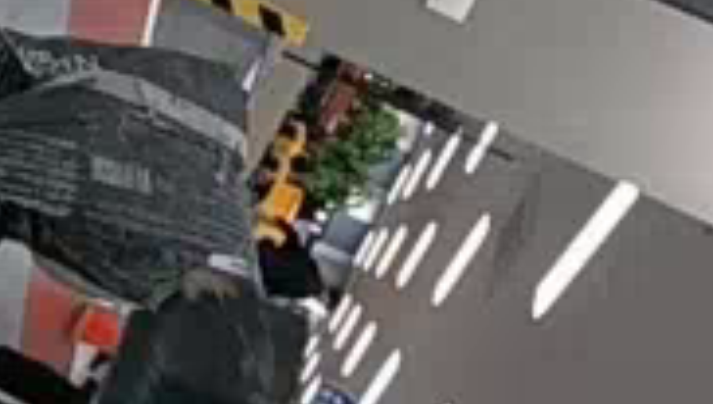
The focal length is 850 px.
- distance from camera to the spot at pixel [526, 327]? Answer in feet.
= 17.8
- Along the viewing direction, how far away is the spot at pixel [499, 315]? Answer in feet.
= 19.5
- What's the as-the-crow-flies distance from the spot at pixel [499, 315] to the spot at pixel [526, 327]? Answer in feet.
= 1.7
- I need the actual distance from the spot at pixel [111, 5] to the spot at pixel [636, 13], not the on-screen one. Answer in feet.
= 7.2
- For the spot at pixel [495, 60] and the spot at pixel [111, 5], which is farther from the camera?
= spot at pixel [111, 5]
- Is it more than 20 feet from the camera to the spot at pixel [660, 41]? Reply YES or NO.
= NO
